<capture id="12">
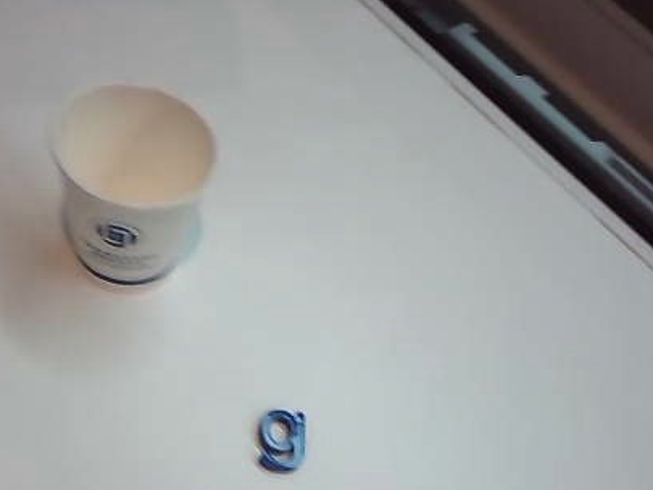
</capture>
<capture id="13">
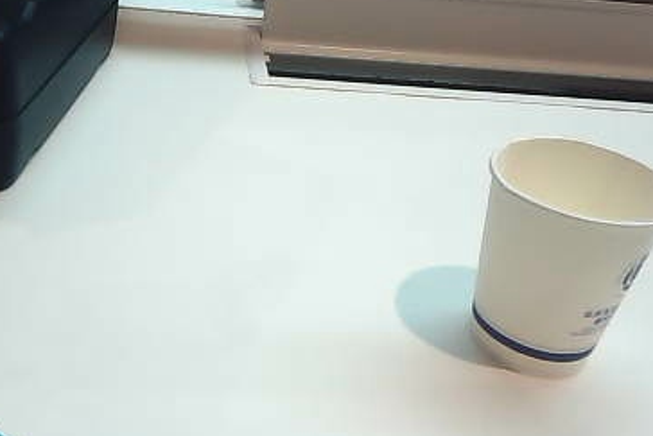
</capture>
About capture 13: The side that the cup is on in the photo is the right.
